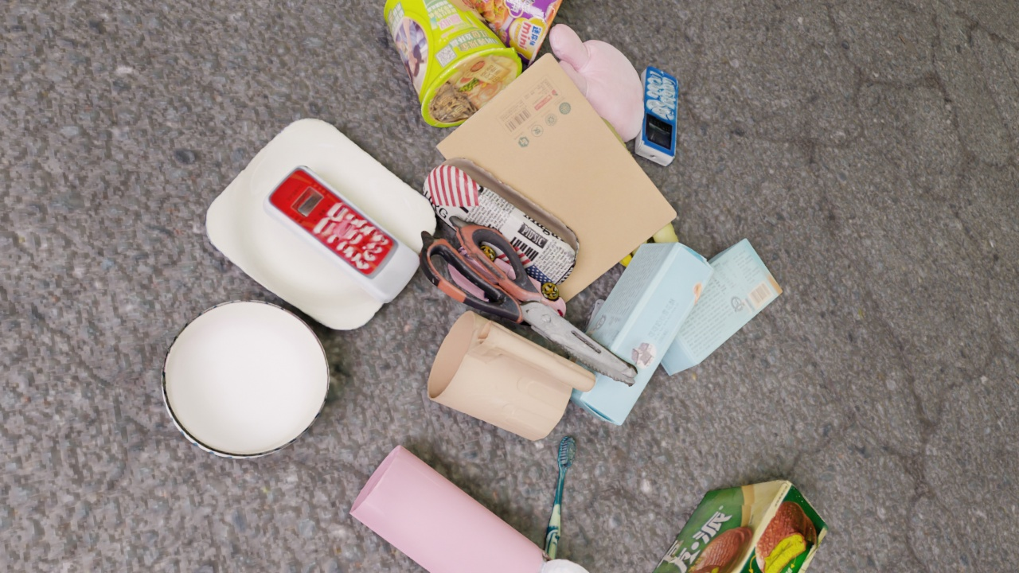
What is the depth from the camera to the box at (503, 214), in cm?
69.0
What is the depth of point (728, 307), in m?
0.77
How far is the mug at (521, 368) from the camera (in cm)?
62.6
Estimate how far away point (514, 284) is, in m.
0.67
